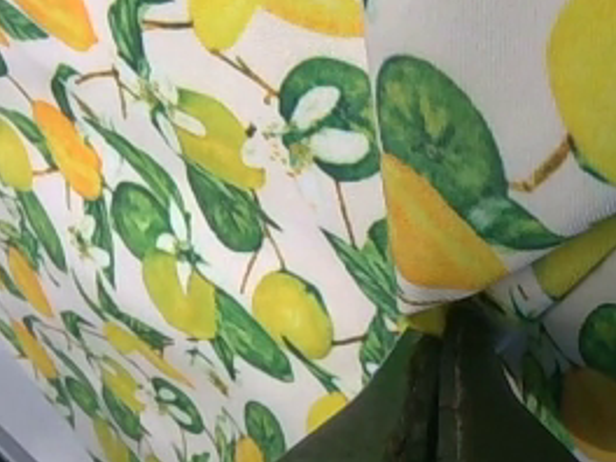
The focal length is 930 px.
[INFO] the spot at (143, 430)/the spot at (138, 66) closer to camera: the spot at (138, 66)
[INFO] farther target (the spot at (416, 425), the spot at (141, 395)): the spot at (141, 395)
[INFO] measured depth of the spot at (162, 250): 22 centimetres
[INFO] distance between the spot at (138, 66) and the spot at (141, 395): 12 centimetres
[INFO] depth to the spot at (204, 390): 24 centimetres
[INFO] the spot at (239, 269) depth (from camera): 20 centimetres
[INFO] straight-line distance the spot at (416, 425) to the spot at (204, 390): 15 centimetres
